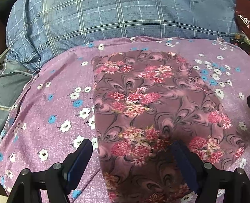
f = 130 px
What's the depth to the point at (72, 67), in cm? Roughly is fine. about 37 centimetres
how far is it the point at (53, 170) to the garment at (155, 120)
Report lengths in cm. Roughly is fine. about 15 centimetres
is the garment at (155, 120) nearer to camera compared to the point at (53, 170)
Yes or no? no
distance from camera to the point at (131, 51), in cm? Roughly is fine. about 29 centimetres
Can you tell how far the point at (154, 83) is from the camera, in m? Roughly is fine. about 0.22 metres
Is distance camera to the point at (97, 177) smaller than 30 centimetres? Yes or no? yes
